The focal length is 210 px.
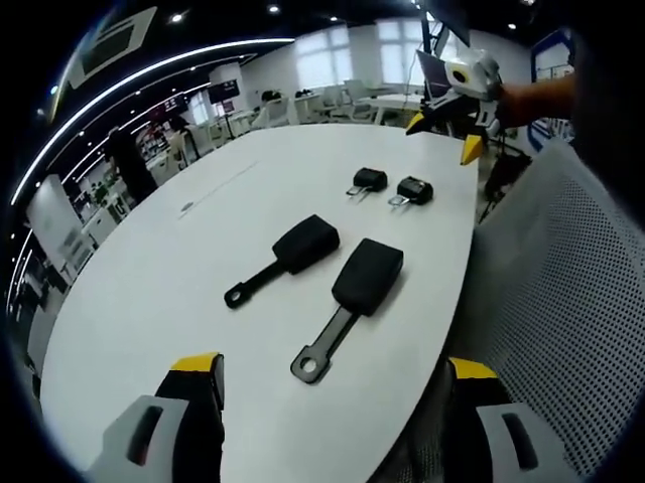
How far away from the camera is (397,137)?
1.820 ft

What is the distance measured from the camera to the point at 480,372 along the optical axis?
0.077 metres

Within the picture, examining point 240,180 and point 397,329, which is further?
point 240,180

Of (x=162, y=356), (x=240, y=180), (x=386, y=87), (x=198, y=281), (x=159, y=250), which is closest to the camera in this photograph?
(x=162, y=356)

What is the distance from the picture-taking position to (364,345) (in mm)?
183

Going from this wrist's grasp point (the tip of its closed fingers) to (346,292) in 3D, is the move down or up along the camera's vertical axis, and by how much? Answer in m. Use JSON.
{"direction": "up", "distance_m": 0.024}

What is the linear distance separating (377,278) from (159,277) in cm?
34.8

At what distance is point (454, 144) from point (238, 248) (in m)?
0.634

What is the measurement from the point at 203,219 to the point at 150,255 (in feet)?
0.471

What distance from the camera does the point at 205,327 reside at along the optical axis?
0.211 m

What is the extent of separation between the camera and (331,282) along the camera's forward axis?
0.772 feet

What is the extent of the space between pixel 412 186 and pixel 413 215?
5.6cm

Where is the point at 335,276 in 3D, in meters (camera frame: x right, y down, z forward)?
(0.004, 0.023, 0.241)

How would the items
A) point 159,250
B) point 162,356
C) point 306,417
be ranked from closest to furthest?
point 306,417 < point 162,356 < point 159,250

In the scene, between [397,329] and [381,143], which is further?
[381,143]

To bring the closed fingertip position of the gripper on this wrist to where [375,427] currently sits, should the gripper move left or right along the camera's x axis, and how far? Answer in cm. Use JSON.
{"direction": "right", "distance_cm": 3.2}

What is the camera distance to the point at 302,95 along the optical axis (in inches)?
129.63

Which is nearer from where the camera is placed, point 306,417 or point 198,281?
point 306,417

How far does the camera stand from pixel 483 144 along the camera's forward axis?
206 millimetres

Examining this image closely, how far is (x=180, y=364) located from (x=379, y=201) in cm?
32.3

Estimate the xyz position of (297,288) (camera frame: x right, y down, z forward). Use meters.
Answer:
(-0.038, 0.036, 0.236)

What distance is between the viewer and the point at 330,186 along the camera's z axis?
376 mm

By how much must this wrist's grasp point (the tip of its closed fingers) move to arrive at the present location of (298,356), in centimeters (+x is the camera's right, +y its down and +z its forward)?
(-3.3, 3.2, 6.0)

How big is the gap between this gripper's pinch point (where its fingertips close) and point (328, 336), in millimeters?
74

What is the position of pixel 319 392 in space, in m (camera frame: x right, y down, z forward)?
(-0.010, 0.118, 0.158)

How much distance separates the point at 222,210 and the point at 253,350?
29.7cm

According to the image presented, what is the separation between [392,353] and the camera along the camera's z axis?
0.570 feet
